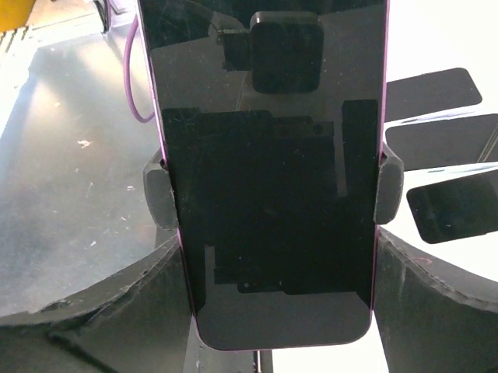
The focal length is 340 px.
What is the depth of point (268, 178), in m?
0.115
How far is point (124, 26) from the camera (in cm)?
69.3
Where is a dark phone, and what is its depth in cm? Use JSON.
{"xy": [474, 205], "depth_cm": 37.5}
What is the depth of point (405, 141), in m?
0.428
